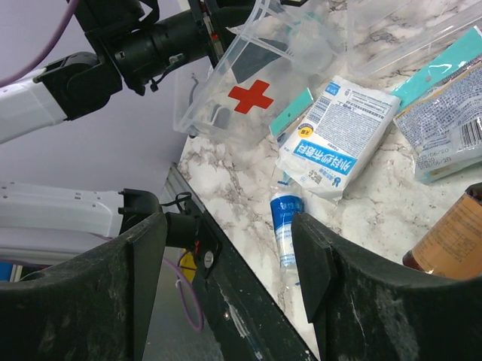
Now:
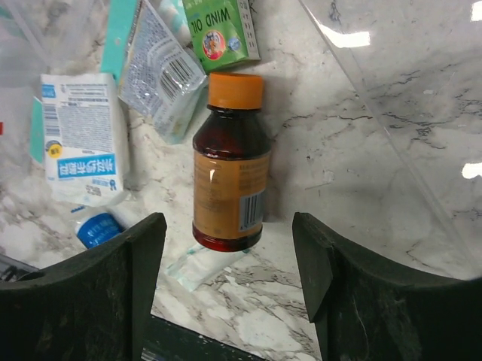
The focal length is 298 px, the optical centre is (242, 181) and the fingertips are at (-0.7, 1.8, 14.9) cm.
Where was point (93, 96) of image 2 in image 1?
[371, 109]
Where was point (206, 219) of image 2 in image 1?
[436, 259]
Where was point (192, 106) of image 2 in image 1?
[477, 161]
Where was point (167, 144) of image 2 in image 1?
[413, 178]
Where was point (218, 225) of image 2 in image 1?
[446, 269]
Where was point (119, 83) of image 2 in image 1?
[403, 109]
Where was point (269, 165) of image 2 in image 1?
out of view
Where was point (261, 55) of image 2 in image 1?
out of view
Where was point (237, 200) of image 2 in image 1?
out of view
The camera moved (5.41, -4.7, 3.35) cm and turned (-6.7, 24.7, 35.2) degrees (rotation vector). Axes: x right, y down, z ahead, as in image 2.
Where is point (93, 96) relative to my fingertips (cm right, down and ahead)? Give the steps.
Same point in image 1: (371, 109)
Lens distortion: small
Without the rotation = (371, 109) rotated by (6.7, -24.7, -35.2) degrees = (172, 54)
Disparity in x = 172 - 93 = 79 px
Pixels from centre = 172 - 242 = -70 px
Depth = (focal length × move right - pixels from centre × move ahead) / disparity = (298 × 5.41 - (-70) × 3.35) / 79 = (1612.18 - (-234.5)) / 79 = 1846.68 / 79 = 23.4 cm
Right of the camera ≈ -11.9 cm
Down from the camera ≈ -6.8 cm
Offset = (right, down, depth) - fingertips = (-11.9, -6.8, 23.4) - (-0.7, 1.8, 14.9) = (-11.2, -8.6, 8.5) cm
Would closing now pinch that exact spot? no
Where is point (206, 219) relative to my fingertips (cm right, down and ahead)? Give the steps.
Same point in image 1: (436, 259)
Lens distortion: small
Without the rotation = (436, 259) rotated by (6.7, -24.7, -35.2) degrees = (289, 145)
Disparity in x = 289 - 206 = 83 px
Pixels from centre = 289 - 242 = 47 px
Depth = (focal length × move right - pixels from centre × move ahead) / disparity = (298 × 5.41 - 47 × 3.35) / 83 = (1612.18 - 157.45) / 83 = 1454.73 / 83 = 17.5 cm
Right of the camera = (x - centre x) × depth / focal length = (206 - 242) × 17.5 / 298 = -2.1 cm
Down from the camera = (y - centre y) × depth / focal length = (219 - 181) × 17.5 / 298 = 2.2 cm
Offset = (right, down, depth) - fingertips = (-2.1, 2.2, 17.5) - (-0.7, 1.8, 14.9) = (-1.4, 0.4, 2.6) cm
Would closing now pinch that exact spot? no
